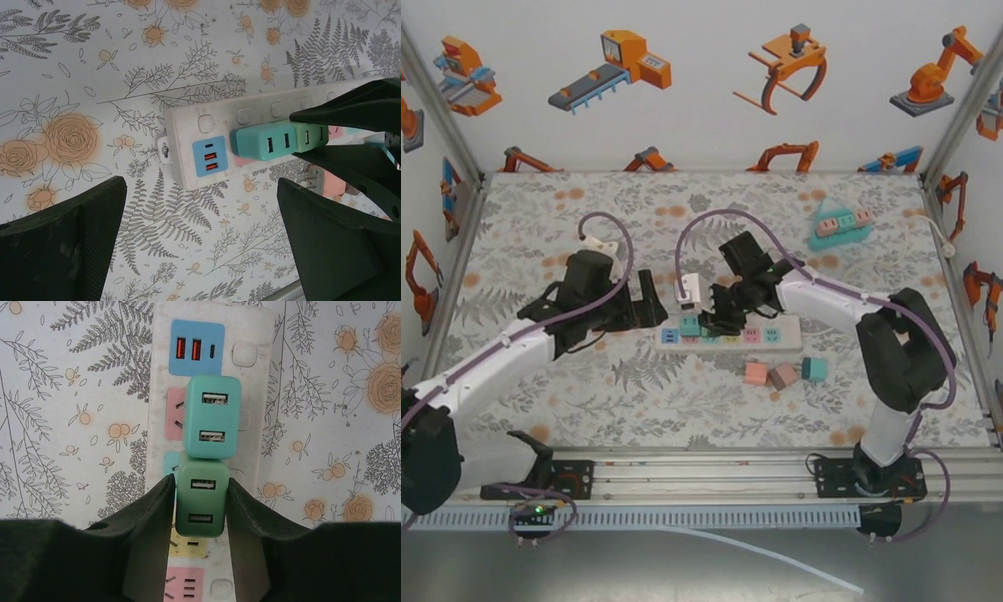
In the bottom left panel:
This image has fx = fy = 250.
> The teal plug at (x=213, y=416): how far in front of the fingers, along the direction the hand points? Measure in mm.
Something like 6 mm.
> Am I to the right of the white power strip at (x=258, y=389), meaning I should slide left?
no
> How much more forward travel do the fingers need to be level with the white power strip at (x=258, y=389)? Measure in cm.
It's 5.5 cm.
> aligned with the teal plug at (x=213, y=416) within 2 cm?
no
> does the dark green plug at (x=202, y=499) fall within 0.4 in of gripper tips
no
